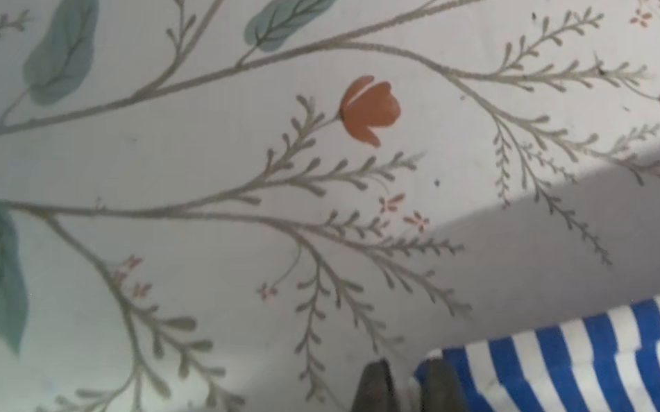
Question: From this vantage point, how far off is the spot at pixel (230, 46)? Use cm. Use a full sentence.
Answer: Along the camera's viewing axis, the spot at pixel (230, 46) is 11.9 centimeters out.

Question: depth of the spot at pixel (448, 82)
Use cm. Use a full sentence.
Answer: The spot at pixel (448, 82) has a depth from the camera of 11.2 centimeters.

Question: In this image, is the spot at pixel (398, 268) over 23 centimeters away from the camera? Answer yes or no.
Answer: no

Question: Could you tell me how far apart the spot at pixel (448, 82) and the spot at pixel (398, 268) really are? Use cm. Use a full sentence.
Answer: The 3D distance between the spot at pixel (448, 82) and the spot at pixel (398, 268) comes to 4.6 centimeters.

